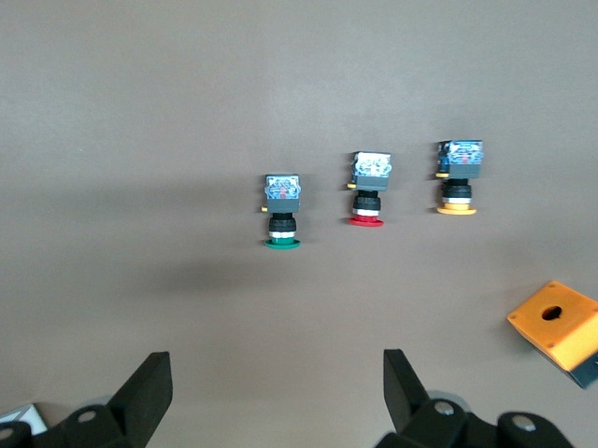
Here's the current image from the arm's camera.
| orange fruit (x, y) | not in frame |
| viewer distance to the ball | not in frame |
| dist the surface at (367, 264) to the surface at (78, 429) | 34.5 cm |
